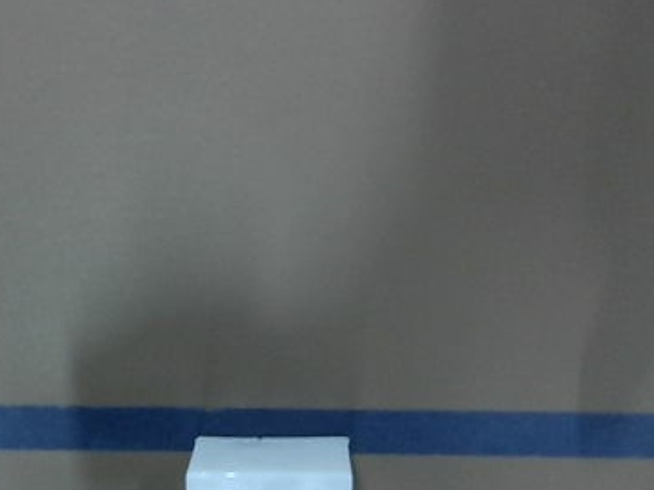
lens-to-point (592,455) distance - 177 millimeters
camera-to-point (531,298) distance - 173 millimeters
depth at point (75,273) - 169 millimeters
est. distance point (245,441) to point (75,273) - 50 millimeters
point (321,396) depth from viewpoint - 173 millimeters
